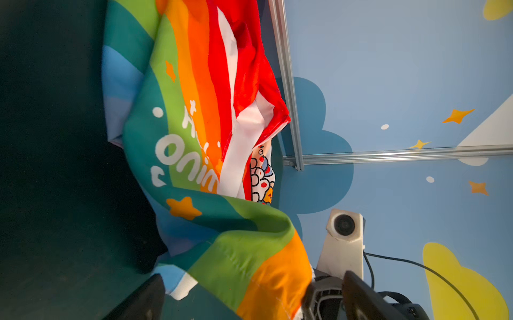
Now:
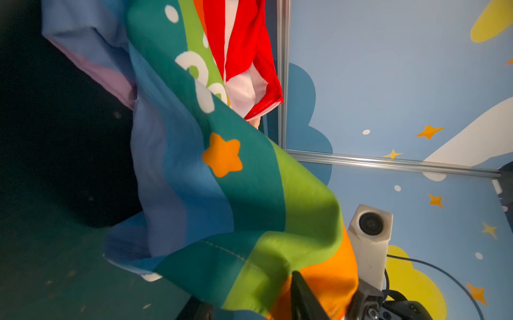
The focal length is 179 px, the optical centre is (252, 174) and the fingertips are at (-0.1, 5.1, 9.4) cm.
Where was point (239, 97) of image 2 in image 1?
[249, 126]
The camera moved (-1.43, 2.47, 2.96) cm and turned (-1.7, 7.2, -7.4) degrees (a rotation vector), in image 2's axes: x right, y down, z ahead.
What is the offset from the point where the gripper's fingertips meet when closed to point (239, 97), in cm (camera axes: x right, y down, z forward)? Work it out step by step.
Same point in image 1: (249, 126)
Lens distortion: small
Corrected for the turn = (249, 126) rotated by (1.7, -7.2, 7.4) degrees = (233, 118)
Parallax in y = 118 - 97 = 21 px
Pixels from centre = 118 - 174 = -56 px
Depth = (focal length * move down - pixels from centre * move ahead) / parallax = (179 * 2.47 - (-56) * 2.96) / 21 = (442.13 - (-165.76)) / 21 = 607.89 / 21 = 28.9 cm
Right of the camera: about -2.1 cm
Down from the camera: about -11.7 cm
Offset = (right, down, depth) - fingertips = (-2.1, -11.7, 28.9) - (-0.1, 5.1, 9.4) = (-2.0, -16.8, 19.5) cm
Would the fingertips close on that exact spot? no
